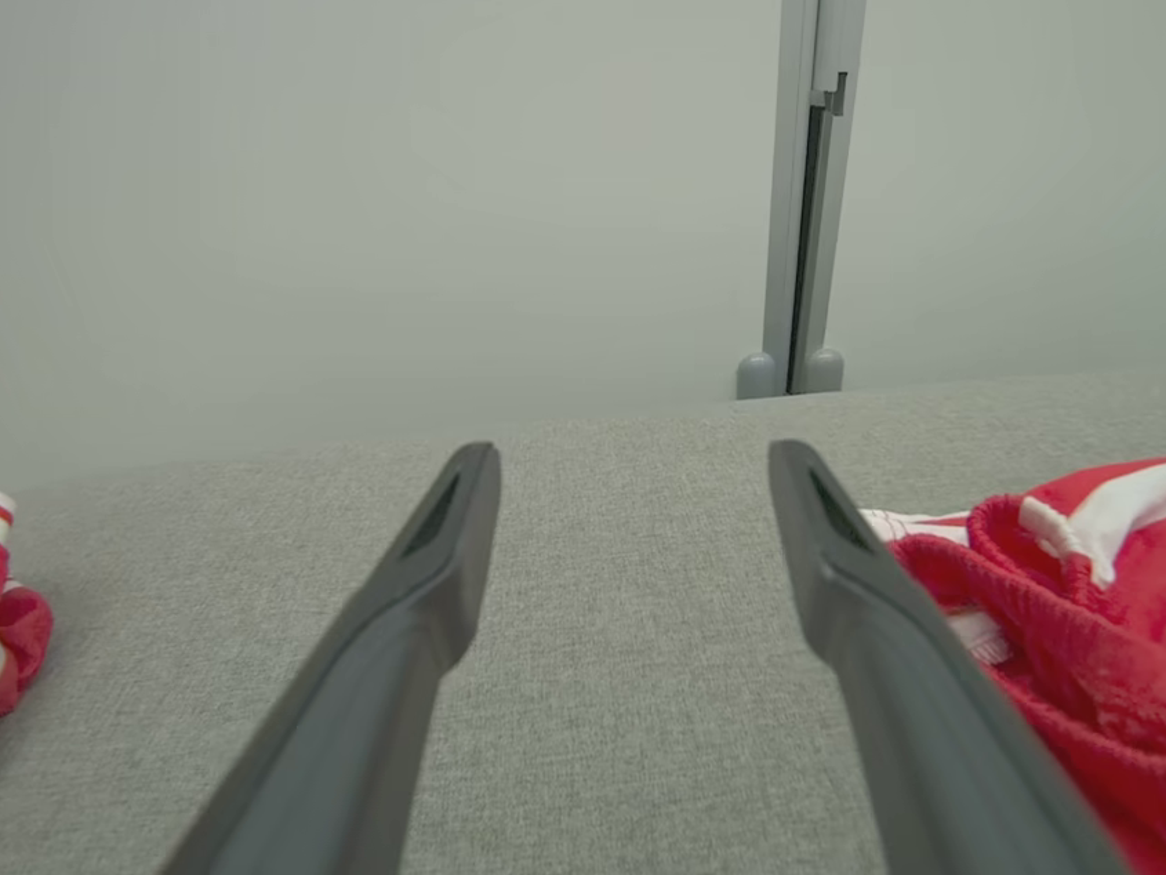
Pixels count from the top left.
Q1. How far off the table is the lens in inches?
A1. 6.8

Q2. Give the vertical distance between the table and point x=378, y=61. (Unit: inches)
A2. 7.6

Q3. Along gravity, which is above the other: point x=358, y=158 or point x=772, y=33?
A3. point x=772, y=33

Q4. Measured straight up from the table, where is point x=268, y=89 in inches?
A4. 7.1

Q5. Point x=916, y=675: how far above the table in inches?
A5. 4.7

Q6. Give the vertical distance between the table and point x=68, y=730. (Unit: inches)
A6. 0.0

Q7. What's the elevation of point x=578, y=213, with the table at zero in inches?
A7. 2.3

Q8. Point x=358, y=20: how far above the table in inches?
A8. 8.8

